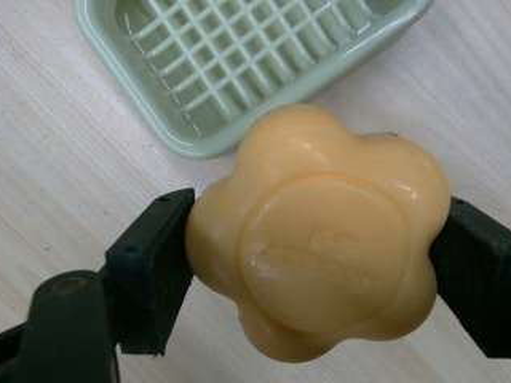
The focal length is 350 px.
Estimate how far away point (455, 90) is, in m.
0.155
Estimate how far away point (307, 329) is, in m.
0.076
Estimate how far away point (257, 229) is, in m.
0.072
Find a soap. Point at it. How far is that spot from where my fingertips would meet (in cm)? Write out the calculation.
Where the fingertips would meet: pixel (303, 211), depth ≈ 11.2 cm
Soap: pixel (321, 232), depth ≈ 7.1 cm
Ahead = object depth - fingertip depth = 7.1 - 11.2 = -4.1 cm
Right of the fingertips ≈ 0.1 cm
Down from the fingertips ≈ 0.2 cm
Total distance = √(ahead² + right² + down²) = √((-4.1)² + 0.1² + 0.2²) = 4.1 cm
